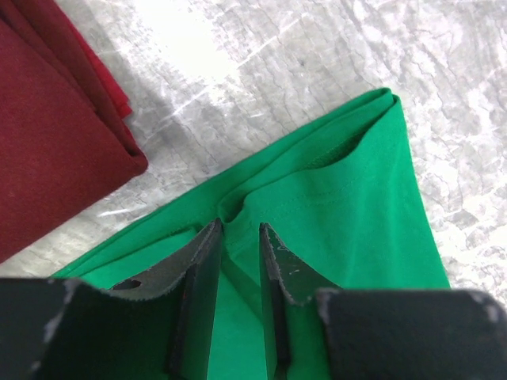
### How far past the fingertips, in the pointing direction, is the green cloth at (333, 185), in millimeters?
About 33 millimeters.

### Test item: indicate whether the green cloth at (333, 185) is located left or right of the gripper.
right

